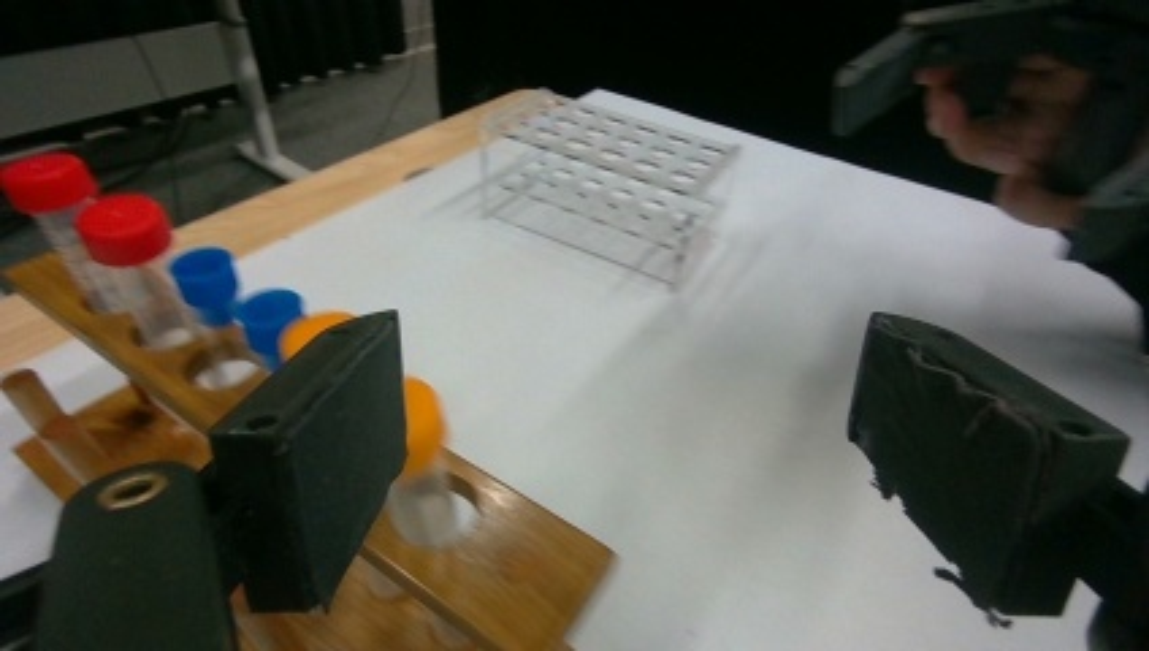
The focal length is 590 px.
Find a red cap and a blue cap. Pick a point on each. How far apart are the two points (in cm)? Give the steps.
Red cap: pixel (120, 223), depth ≈ 16.2 cm
Blue cap: pixel (201, 267), depth ≈ 16.8 cm
Difference across the image ≈ 2.2 cm
Depth difference = 16.8 − 16.2 = 0.6 cm
Distance = √(difference across the image² + depth difference²) = √(2.2² + 0.6²) = 2.3 cm
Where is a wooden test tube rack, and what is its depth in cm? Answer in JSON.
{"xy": [508, 584], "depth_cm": 14.1}
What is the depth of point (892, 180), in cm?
52.9
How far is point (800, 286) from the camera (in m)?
0.394
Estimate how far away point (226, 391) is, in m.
0.179
